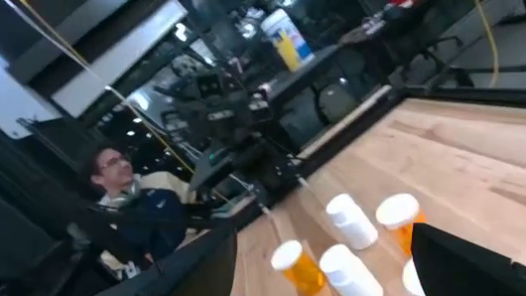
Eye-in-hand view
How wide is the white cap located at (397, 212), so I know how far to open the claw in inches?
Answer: 1.8 inches.
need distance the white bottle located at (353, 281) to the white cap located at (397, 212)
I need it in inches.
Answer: 3.4 inches.
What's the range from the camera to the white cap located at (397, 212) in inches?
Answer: 13.3 inches.
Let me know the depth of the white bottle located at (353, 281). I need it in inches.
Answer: 12.9 inches.
